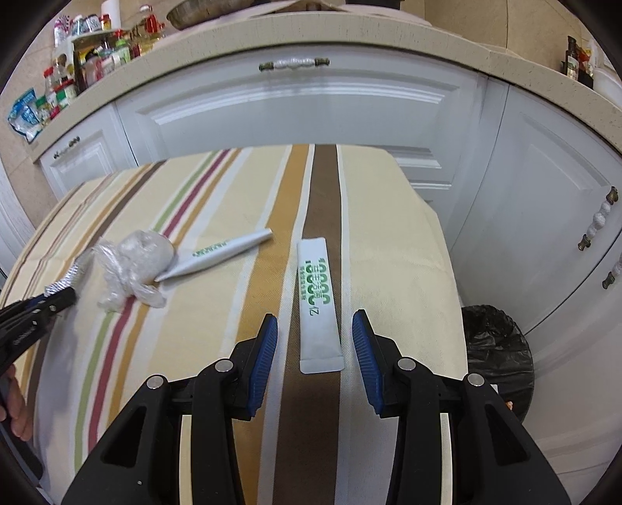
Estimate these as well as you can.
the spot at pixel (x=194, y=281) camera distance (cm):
16.2
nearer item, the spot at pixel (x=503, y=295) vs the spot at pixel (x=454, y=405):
spot at pixel (x=454, y=405)
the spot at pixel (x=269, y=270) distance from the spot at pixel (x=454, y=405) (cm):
13.9
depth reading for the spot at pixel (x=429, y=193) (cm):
55.7
